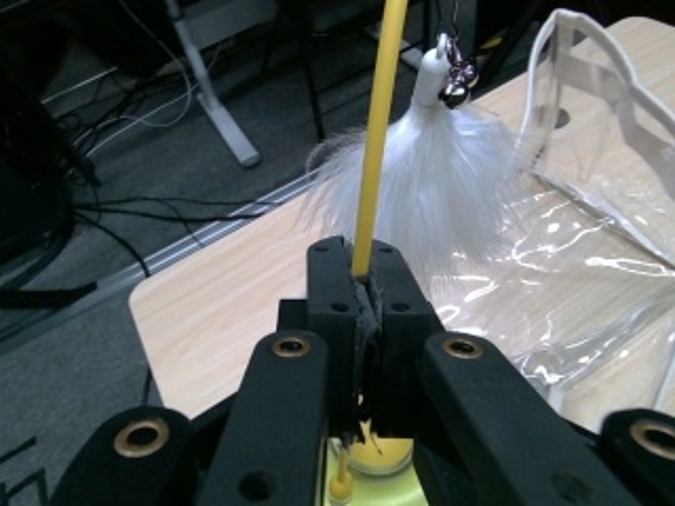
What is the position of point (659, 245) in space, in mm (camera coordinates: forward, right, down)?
(448, 303, -7)

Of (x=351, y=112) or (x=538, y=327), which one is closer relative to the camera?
(x=538, y=327)

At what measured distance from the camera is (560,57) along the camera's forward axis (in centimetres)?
37.5

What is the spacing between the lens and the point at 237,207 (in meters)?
1.461

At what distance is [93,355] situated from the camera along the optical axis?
1.197 meters

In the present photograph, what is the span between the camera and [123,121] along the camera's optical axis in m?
1.853

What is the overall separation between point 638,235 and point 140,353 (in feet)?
3.688

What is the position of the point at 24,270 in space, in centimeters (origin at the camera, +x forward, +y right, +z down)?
(141.5, -101.4, 5.8)

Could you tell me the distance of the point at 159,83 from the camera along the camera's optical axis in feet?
6.500

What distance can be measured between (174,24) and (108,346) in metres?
1.059

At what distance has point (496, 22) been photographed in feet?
4.468

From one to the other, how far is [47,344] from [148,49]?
1.279 m

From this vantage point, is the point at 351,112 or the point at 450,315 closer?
the point at 450,315

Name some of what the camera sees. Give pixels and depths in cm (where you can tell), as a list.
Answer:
- feather tuft (437,190)
- pouch (623,222): 46.3 cm

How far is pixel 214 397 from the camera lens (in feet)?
1.395

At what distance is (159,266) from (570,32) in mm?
1247

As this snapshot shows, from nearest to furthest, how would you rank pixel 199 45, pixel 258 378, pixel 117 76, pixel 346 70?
pixel 258 378
pixel 199 45
pixel 346 70
pixel 117 76

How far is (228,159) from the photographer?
1.606m
